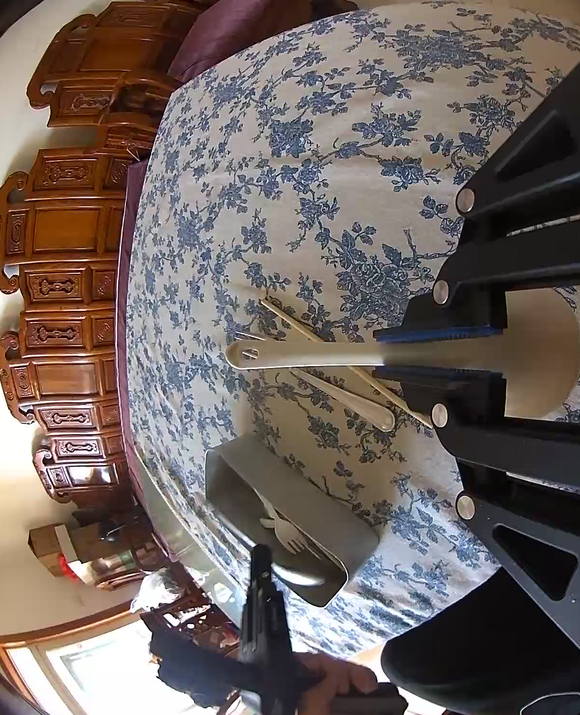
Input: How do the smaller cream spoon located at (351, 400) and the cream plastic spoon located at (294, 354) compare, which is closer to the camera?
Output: cream plastic spoon
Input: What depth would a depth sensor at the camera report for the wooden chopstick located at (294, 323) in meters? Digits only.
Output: 0.265
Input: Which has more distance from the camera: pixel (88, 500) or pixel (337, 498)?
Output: pixel (88, 500)
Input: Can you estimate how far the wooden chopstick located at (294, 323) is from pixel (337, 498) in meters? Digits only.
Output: 0.174
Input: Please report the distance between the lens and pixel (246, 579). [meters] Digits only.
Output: 0.457
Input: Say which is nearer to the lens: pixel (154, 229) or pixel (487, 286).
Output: pixel (487, 286)
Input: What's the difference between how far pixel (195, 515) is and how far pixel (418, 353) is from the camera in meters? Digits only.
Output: 0.425
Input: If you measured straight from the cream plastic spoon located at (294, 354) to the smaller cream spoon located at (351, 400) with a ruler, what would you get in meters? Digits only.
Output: 0.112
